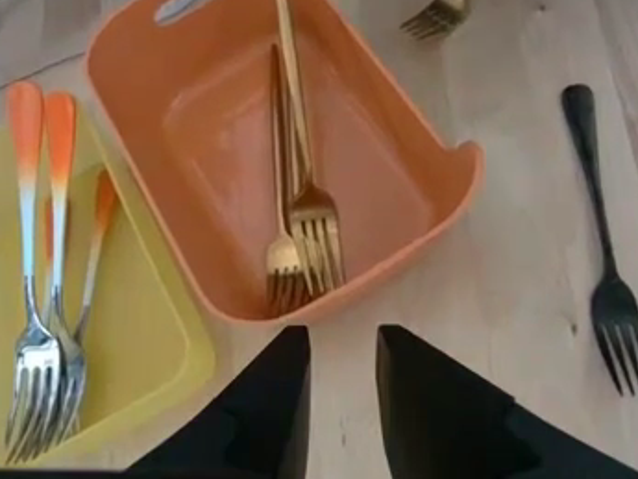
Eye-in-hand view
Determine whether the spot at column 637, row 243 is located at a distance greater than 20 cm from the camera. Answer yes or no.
Yes.
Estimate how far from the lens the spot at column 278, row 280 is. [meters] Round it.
0.34 m.
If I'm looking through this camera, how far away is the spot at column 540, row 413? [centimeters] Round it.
31 cm.
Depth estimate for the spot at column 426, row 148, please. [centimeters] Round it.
33 cm.
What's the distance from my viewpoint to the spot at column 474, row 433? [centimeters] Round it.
7 cm.
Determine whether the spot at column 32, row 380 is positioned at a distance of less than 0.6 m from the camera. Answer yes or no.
Yes.
